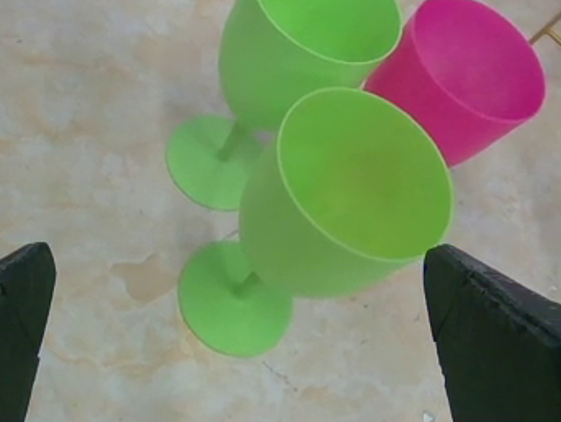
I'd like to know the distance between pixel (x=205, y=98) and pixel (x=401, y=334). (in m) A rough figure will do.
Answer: Just about 0.21 meters.
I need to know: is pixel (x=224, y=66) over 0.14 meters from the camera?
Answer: Yes
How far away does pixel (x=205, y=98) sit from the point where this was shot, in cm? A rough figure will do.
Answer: Around 46 centimeters.
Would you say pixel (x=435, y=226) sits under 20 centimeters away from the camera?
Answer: No
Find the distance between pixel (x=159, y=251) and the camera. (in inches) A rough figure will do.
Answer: Roughly 16 inches from the viewpoint.
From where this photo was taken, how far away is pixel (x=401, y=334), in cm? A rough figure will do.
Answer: About 44 centimeters from the camera.
